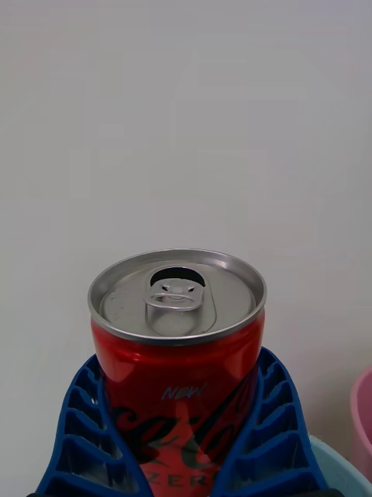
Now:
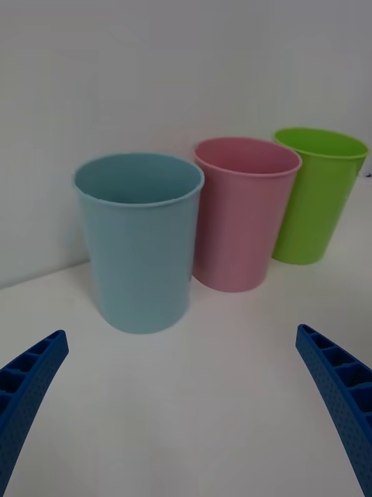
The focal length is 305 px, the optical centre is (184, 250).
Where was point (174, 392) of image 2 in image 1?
out of view
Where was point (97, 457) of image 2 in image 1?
out of view
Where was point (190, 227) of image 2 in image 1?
out of view
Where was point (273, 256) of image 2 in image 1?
out of view
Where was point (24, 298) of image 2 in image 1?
out of view
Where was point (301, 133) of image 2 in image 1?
out of view
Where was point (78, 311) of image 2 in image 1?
out of view
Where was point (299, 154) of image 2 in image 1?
out of view
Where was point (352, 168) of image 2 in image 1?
out of view
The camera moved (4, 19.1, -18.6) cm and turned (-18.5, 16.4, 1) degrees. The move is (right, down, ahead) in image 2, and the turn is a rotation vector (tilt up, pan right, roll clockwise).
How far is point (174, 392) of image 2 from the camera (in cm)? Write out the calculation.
Same point in image 1: out of view, so can't triangulate
Depth by eye ≈ 38.3 cm
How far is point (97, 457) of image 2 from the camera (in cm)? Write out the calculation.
Same point in image 1: out of view, so can't triangulate
Depth by eye ≈ 32.2 cm
